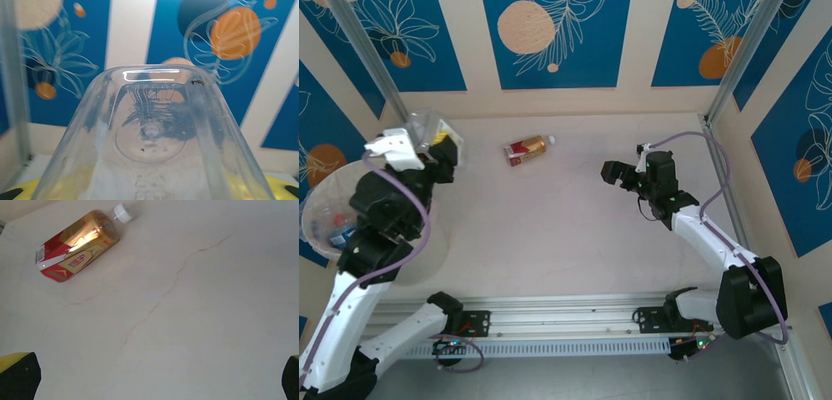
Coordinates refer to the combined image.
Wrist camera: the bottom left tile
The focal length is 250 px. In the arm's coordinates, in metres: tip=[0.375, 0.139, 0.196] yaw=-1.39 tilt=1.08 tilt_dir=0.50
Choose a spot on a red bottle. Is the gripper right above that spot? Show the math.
Red bottle: at (79, 247)
Where the gripper would land: (258, 399)
Error right in the image ≈ -0.226 m
Error up in the image ≈ 0.222 m
Image right, in the arm's axes = (cos(yaw), sin(yaw)) = (cos(-1.39), sin(-1.39)) = (0.180, -0.984)
Image up, in the arm's axes = (-sin(yaw), cos(yaw)) = (0.984, 0.180)
Move = error right * image right + error up * image up = -0.226 * (0.180, -0.984) + 0.222 * (0.984, 0.180) = (0.178, 0.262) m
Target = tip + move = (0.375, 0.139) + (0.178, 0.262) = (0.553, 0.401) m
Length of the move = sqrt(0.178^2 + 0.262^2) = 0.317 m
Lined up (within 0.02 m)? 0.317 >= 0.02, so no
